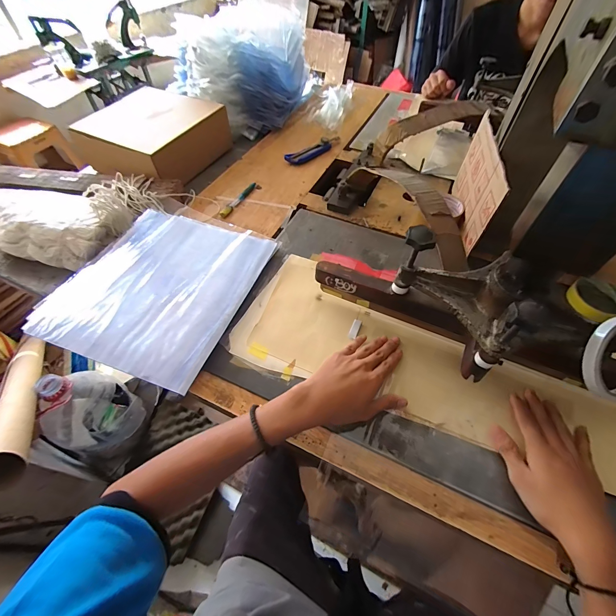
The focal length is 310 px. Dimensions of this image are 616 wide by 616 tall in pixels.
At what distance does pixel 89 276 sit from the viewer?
524 millimetres

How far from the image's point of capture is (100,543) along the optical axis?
282mm

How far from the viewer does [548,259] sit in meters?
0.305

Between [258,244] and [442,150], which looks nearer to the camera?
[258,244]

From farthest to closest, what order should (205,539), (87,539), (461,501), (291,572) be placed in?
(205,539), (291,572), (461,501), (87,539)

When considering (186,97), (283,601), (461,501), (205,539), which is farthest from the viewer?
(205,539)

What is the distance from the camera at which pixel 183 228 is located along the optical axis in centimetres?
61.0

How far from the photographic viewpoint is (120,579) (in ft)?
0.871

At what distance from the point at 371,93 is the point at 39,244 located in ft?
3.378

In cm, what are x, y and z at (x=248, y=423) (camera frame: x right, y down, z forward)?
(-6.7, 13.1, 35.6)

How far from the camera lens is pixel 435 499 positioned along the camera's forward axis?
0.358 m

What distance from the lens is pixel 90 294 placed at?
1.661ft

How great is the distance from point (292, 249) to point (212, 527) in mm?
1022

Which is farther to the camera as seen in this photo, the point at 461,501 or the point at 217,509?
the point at 217,509

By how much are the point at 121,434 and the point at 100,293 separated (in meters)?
0.744

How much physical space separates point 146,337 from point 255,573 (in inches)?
16.34

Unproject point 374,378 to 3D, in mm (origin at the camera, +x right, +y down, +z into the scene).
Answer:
(83, 88, 395)

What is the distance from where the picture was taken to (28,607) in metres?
0.230

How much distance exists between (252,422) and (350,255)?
0.355 m

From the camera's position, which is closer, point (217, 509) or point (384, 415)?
point (384, 415)

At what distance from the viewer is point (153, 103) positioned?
2.599 ft

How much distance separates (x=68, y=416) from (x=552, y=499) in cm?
126.1

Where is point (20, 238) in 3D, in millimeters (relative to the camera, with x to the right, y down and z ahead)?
(-514, -125, 562)
